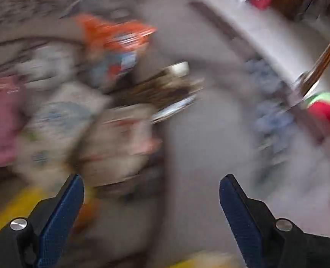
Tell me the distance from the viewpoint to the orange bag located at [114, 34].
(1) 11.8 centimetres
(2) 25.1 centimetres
2
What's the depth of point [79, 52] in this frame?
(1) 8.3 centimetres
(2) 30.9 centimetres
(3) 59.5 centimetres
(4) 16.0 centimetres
2
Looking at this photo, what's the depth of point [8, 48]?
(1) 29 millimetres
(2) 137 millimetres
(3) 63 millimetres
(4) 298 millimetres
4
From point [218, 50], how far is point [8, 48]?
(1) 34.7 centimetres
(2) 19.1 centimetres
1
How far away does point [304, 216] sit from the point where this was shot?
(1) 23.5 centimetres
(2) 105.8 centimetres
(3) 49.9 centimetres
1
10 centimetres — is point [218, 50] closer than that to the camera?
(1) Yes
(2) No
2
